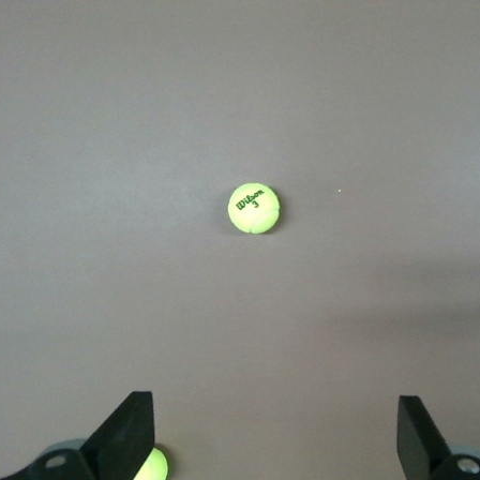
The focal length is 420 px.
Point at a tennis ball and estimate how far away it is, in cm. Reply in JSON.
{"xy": [254, 204], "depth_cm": 54.1}
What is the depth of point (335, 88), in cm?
58.3
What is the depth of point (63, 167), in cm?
59.7
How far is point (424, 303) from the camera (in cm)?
61.3
